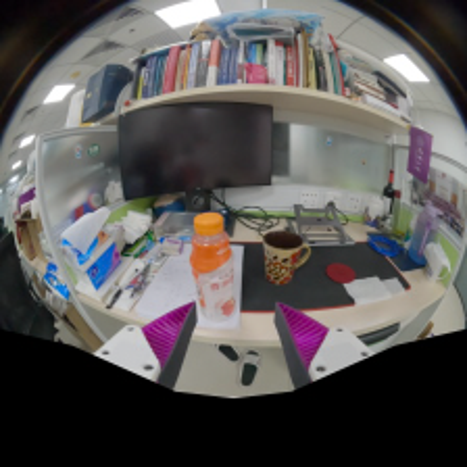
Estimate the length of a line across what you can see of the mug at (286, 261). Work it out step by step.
Physical size ~ 11.7 cm
Edges: (286, 232), (286, 282)
Apparent size = 282 - 232 = 50 px
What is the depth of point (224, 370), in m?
0.82
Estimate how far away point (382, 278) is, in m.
0.36
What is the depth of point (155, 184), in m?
0.58
